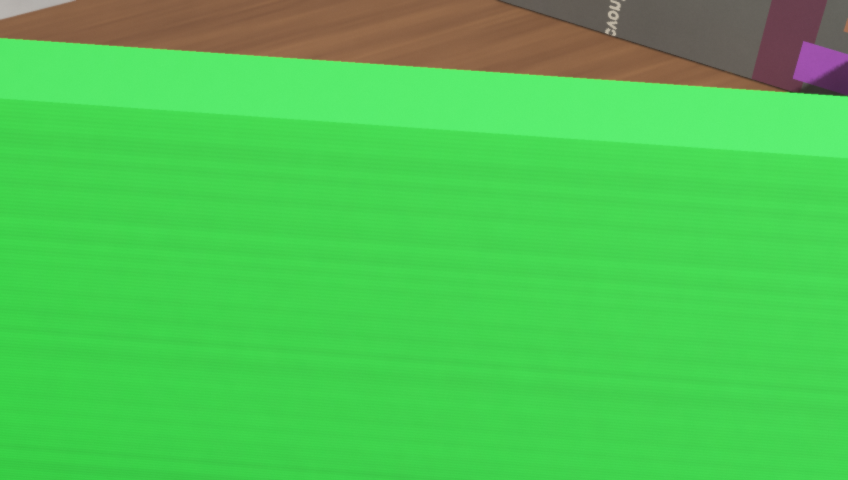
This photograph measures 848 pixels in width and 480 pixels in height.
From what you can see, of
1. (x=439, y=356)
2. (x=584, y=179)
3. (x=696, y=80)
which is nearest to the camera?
(x=584, y=179)

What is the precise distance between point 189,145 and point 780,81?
22.6 cm

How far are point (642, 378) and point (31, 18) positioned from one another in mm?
237

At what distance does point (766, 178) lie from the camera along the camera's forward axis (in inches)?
5.13

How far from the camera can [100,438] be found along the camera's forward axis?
169mm

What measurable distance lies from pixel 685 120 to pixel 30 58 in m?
0.07

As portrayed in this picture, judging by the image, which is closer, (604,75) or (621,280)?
(621,280)

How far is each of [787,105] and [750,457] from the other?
0.05 m

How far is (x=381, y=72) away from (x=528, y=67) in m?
0.20

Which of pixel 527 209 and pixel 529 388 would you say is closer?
pixel 527 209

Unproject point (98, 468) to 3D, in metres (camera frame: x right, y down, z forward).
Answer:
(-0.043, 0.030, 0.174)

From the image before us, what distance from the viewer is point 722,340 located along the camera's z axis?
0.484ft

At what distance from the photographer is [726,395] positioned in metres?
0.15

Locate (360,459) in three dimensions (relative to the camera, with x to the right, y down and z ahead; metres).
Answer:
(-0.008, 0.028, 0.169)

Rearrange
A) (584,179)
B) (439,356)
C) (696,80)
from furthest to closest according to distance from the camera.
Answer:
(696,80) > (439,356) > (584,179)

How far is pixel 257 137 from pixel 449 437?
2.02 inches

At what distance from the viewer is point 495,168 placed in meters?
0.13

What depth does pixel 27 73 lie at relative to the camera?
13.3cm

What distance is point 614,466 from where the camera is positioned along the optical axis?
0.17 metres

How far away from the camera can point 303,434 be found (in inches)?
6.52

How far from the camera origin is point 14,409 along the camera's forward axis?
166 millimetres

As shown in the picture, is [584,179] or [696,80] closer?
[584,179]

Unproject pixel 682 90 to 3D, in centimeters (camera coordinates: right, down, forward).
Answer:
(2.6, -1.5, 13.4)
